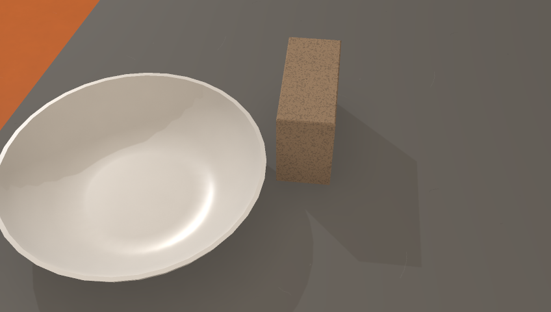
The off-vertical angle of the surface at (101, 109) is 46°.
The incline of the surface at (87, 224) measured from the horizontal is 0°.
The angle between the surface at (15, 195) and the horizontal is 50°.
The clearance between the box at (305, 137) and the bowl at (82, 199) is 7 mm.
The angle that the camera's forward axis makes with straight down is 41°.
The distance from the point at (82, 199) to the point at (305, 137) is 158 mm.
